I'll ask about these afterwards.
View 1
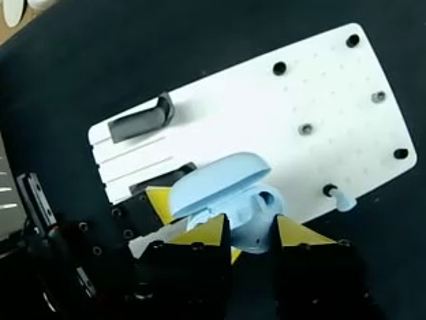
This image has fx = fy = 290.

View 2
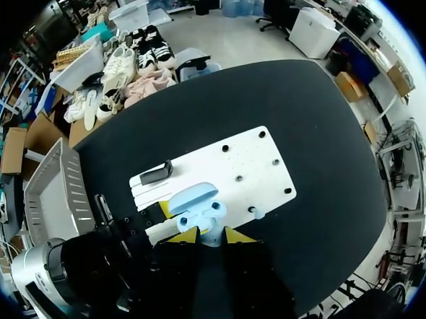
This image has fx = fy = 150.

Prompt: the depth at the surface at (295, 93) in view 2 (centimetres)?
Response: 33.7

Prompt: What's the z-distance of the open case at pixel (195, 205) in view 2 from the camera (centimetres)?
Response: 13.2

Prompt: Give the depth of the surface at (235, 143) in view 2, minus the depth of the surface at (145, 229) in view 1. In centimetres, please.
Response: 15.1

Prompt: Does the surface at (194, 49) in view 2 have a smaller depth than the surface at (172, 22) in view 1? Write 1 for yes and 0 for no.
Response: 0

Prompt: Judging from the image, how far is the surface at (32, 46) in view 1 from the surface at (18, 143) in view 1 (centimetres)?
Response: 12.4

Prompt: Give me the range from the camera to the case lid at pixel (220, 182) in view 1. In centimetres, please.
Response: 11.7

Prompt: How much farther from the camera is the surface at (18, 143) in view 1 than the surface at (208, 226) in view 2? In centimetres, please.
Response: 18.7

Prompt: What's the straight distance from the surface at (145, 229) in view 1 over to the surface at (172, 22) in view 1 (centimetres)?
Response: 22.1

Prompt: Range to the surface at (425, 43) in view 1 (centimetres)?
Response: 23.6

